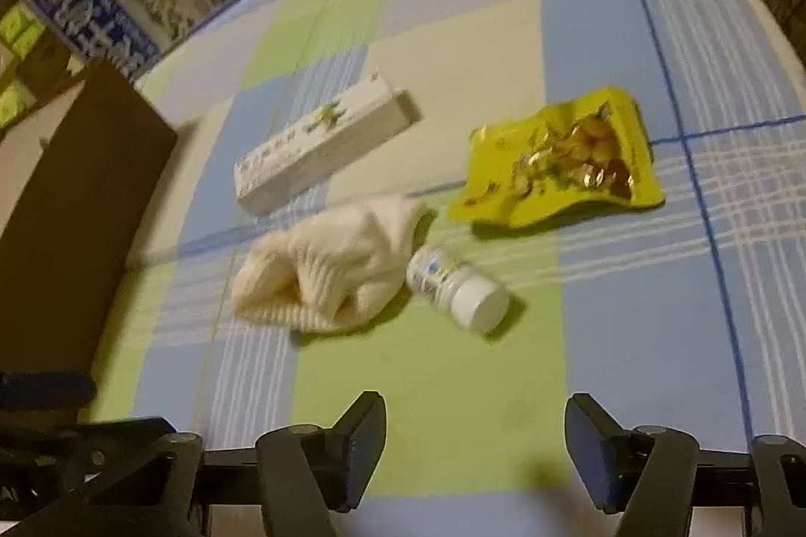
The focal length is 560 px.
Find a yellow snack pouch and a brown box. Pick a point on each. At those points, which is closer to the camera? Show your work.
Yellow snack pouch: pixel (585, 149), depth ≈ 27.5 cm
Brown box: pixel (25, 272), depth ≈ 30.3 cm
Depths: 27.5 < 30.3
Closer to the camera: yellow snack pouch
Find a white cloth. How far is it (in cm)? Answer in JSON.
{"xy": [326, 272], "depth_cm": 26.2}
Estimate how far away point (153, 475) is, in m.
0.075
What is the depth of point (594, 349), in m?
0.238
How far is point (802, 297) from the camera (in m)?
0.213
